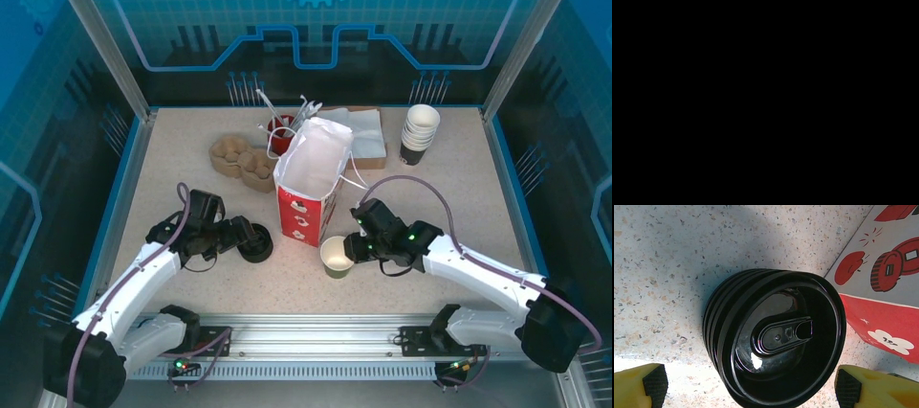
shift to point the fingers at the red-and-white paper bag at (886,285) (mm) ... right: 104 / up: 5
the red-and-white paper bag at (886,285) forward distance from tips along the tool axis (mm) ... 84
